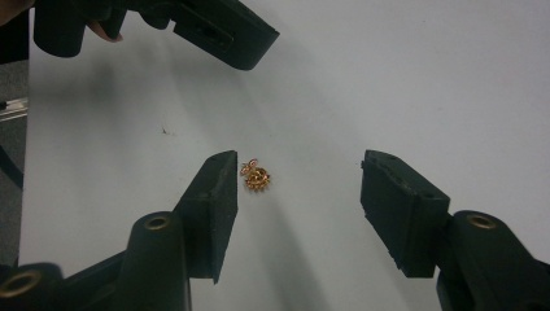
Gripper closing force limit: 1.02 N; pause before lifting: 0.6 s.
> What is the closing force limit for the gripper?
The closing force limit is 1.02 N.
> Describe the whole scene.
A small, shiny, gold-coloured item lies on a plain pale surface between two dark gripper jaws. Another dark device, with part of a hand beside it, reaches in at the top left. A strip of darker floor shows along the left edge.
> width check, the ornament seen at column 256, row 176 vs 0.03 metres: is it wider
no
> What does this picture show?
It shows the open dark jaws of a gripper on either side of a small metallic gold item on a pale tabletop.
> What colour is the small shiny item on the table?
Gold or copper.
